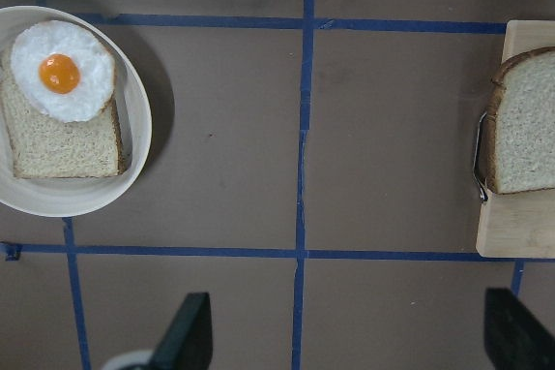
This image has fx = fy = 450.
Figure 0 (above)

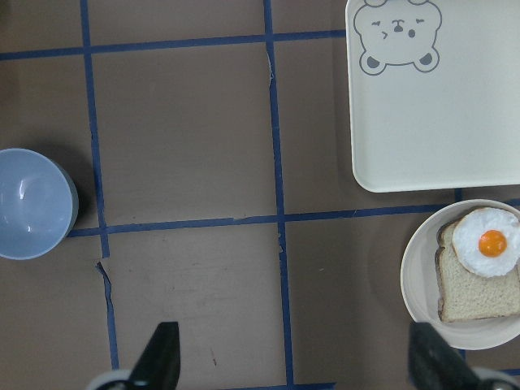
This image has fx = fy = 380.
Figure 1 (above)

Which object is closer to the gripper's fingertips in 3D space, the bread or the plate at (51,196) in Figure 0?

the bread

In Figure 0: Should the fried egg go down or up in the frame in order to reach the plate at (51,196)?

down

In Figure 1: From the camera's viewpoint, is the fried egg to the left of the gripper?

no

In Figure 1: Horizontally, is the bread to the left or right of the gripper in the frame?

right

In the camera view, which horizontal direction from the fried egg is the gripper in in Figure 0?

right

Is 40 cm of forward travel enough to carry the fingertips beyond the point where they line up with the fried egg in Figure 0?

yes

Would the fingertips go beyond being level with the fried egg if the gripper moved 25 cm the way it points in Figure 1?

no

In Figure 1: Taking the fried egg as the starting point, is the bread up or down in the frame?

down

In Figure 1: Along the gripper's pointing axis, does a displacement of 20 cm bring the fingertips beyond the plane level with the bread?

no

